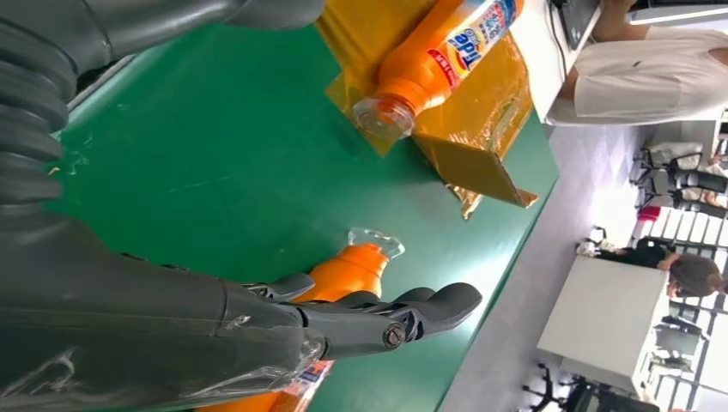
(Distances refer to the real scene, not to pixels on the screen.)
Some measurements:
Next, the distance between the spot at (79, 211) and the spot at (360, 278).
22cm.
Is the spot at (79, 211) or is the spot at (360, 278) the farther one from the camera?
The spot at (360, 278).
